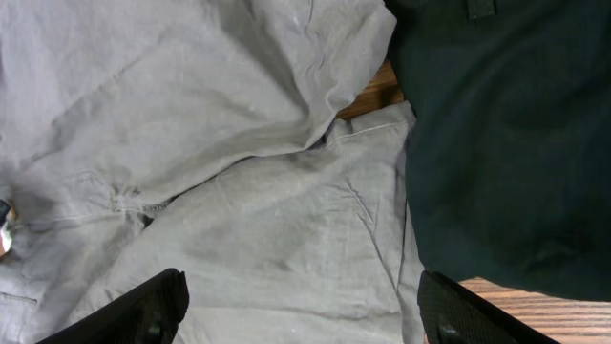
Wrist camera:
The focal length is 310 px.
Please estimate the fingertips' distance from the grey cloth at <159, 89>. A rough figure will do. approximately 10 inches
to reach the black cloth at <501, 61> the gripper should move how much each direction in its frame
A rough figure will do. right 4 inches, up 2 inches and forward 3 inches
